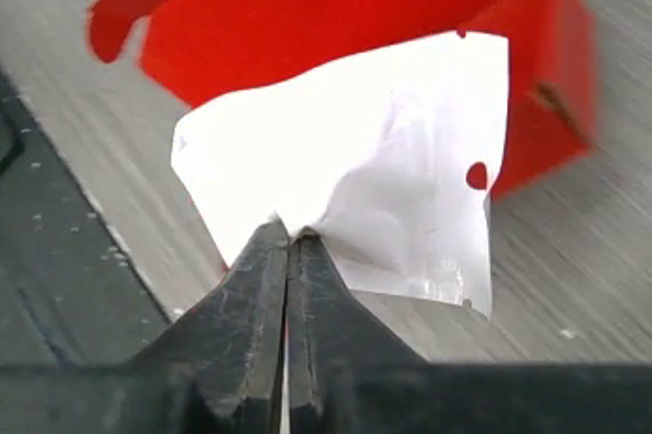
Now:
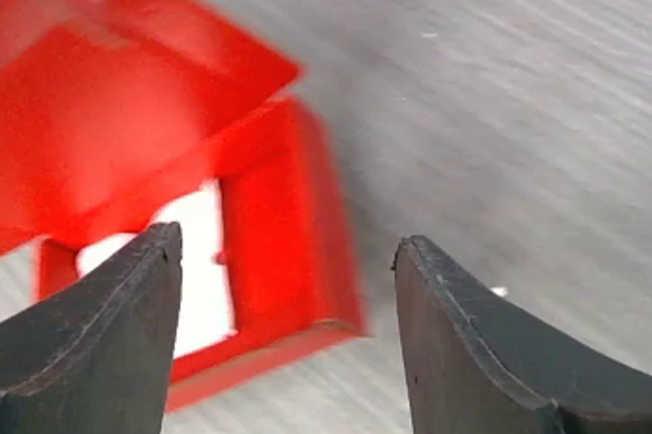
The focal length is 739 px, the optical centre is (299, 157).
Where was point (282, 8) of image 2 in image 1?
out of view
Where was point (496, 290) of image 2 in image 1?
out of view
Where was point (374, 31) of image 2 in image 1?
out of view
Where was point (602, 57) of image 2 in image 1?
out of view
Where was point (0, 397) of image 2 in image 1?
on the gripper
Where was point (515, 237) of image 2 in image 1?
out of view
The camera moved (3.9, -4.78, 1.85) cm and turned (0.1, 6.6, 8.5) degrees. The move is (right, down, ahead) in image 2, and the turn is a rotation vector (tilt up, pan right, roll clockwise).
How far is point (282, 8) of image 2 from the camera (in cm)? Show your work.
Same point in image 1: out of view, so can't triangulate
Estimated depth ≈ 29.4 cm
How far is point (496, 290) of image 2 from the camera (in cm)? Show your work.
Same point in image 1: out of view, so can't triangulate
Estimated depth ≈ 25.1 cm
